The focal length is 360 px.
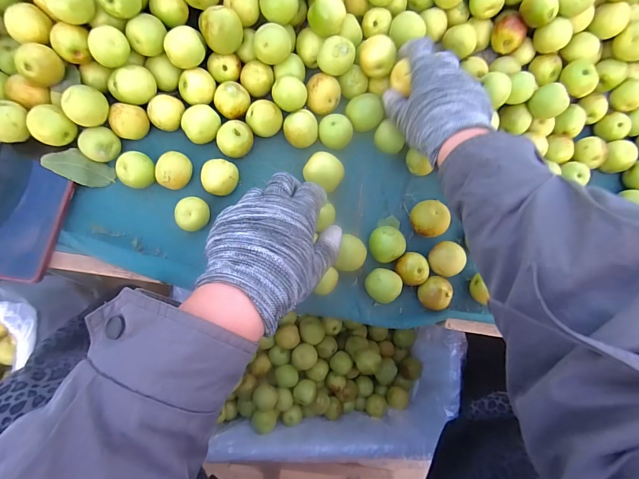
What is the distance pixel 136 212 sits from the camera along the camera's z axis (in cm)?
37.2

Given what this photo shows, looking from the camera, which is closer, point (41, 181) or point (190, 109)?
point (190, 109)

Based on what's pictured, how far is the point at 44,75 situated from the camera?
32.4 cm

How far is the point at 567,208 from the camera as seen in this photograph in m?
0.231

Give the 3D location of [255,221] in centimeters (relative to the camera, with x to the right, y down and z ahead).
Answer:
(-4.6, -1.3, 25.5)

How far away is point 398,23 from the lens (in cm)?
38.5

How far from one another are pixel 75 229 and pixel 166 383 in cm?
23.7

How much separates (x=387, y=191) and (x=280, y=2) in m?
0.223

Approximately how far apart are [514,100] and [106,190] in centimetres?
44.8

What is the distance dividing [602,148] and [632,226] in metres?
0.276

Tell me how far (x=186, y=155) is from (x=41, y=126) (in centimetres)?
12.6

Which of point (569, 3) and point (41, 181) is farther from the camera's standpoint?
point (41, 181)

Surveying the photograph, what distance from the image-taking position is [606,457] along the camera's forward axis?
0.181m

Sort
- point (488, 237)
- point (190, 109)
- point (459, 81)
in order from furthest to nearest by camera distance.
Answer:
1. point (190, 109)
2. point (459, 81)
3. point (488, 237)

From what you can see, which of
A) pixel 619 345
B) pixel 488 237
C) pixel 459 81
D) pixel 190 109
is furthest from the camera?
pixel 190 109

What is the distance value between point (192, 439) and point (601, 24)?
567mm

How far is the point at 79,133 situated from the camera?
34.5cm

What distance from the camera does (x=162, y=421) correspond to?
19.4 cm

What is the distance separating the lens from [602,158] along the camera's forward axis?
418 mm

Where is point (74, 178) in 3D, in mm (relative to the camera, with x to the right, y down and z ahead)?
(-240, -59, 347)

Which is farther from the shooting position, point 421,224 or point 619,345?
point 421,224

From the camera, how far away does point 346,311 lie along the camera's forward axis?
39.4 centimetres

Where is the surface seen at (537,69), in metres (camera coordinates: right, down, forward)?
(0.251, -0.196, 0.410)
